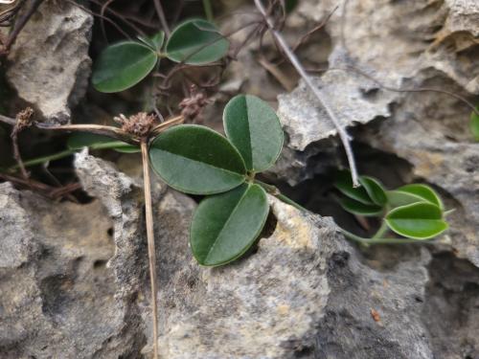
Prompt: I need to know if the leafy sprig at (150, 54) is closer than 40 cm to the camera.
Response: yes

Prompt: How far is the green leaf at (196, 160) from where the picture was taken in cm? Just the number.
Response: 17.3

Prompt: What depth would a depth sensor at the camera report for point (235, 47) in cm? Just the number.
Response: 21.9

